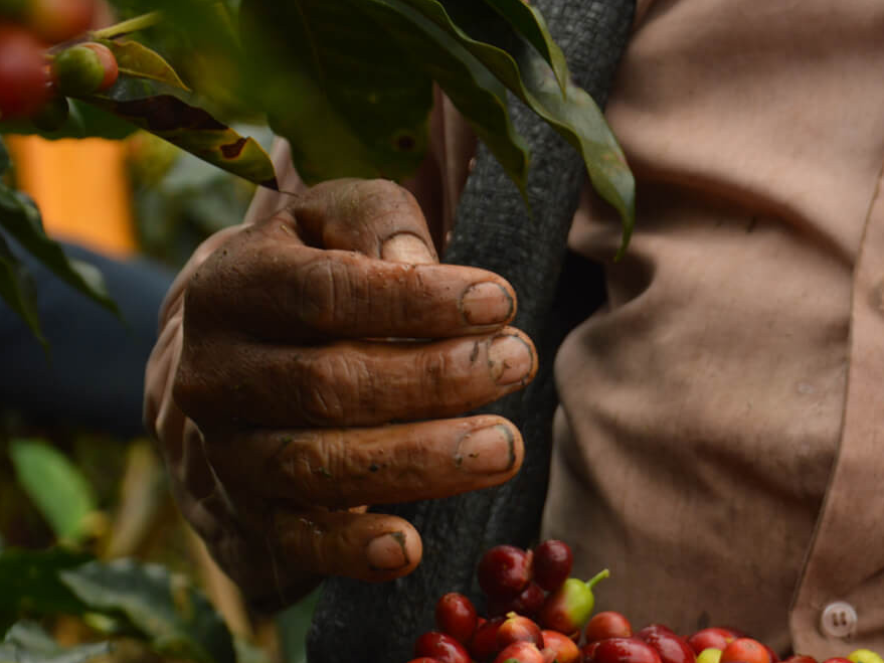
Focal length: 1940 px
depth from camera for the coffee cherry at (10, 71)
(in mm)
288

